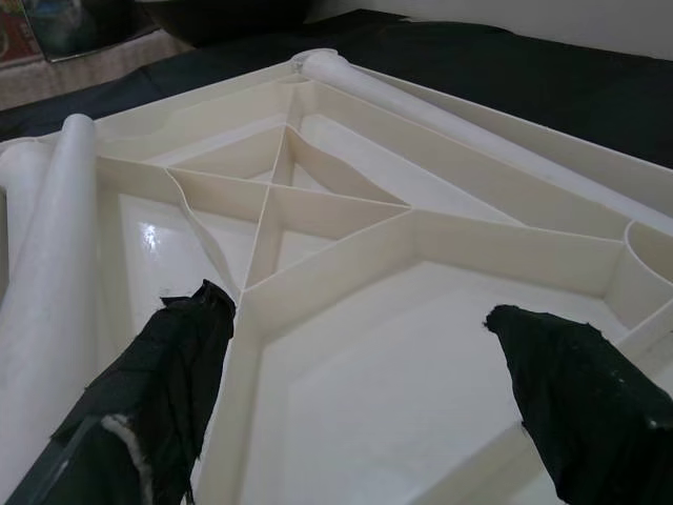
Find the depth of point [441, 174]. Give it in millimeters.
290

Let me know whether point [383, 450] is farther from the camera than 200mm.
nope

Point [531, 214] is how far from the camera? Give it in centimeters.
24.1

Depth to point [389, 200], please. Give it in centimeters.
25.9

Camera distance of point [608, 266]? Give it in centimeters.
18.8

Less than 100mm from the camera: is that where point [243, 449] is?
nope

